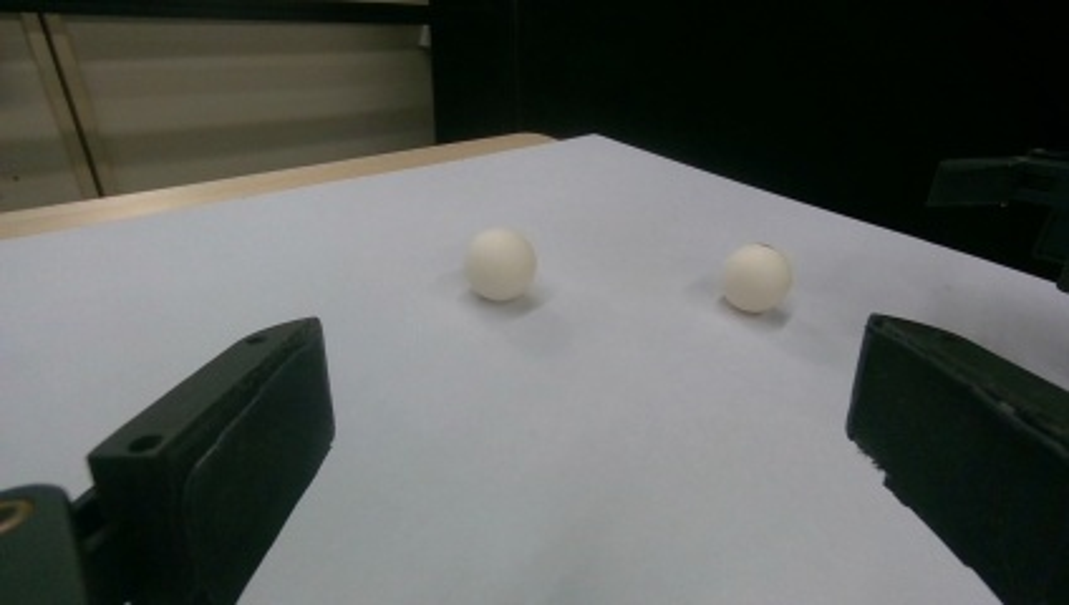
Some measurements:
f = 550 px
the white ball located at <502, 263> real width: 3.6 centimetres
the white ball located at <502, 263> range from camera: 28.7 centimetres
